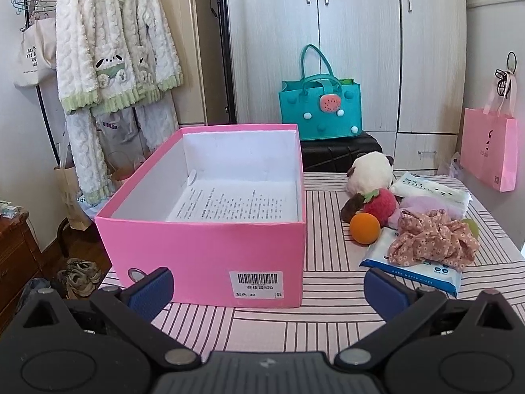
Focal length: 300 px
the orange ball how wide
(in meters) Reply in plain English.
I'd put it at 0.043 m.
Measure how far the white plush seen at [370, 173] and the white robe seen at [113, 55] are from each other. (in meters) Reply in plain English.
0.889 m or so.
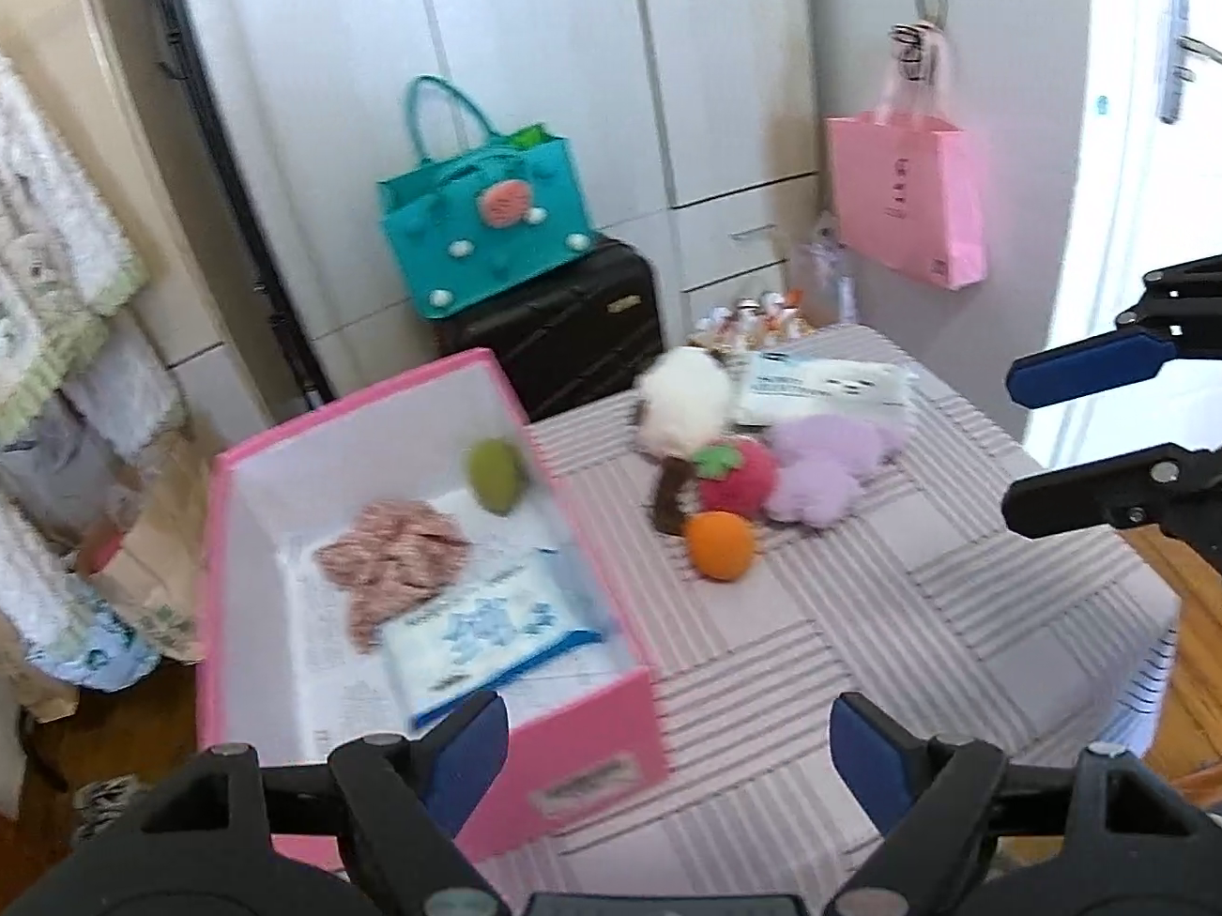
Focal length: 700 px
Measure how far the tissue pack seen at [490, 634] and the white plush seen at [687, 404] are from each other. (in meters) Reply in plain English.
0.202 m or so.
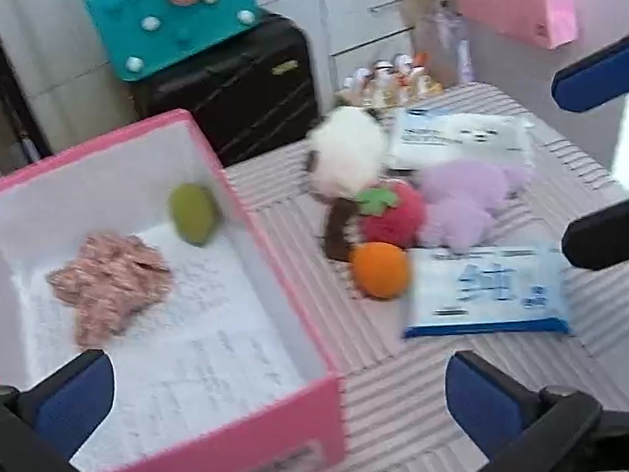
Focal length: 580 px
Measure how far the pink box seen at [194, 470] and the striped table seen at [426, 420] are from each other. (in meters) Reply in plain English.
0.163 m or so.
